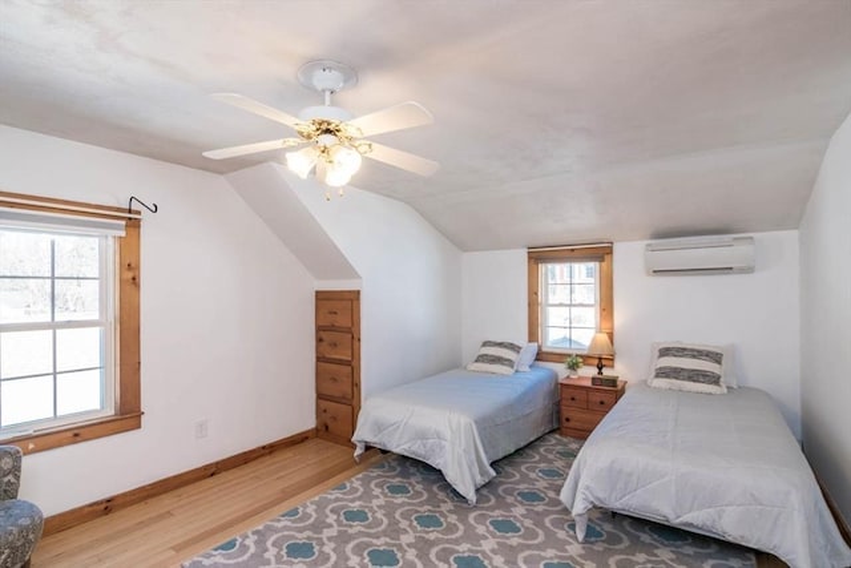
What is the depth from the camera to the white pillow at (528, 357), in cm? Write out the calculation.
Opposite edges: (532, 342), (523, 371)
Actual size parallel to the image plane: about 32.0 cm
Size in pixels = sqrt((532 - 523)^2 + (371 - 342)^2) = 30 px
Focal length: about 450 px
Depth = focal length * actual size / size in pixels = 450 * 32.0 / 30 = 480.0 cm
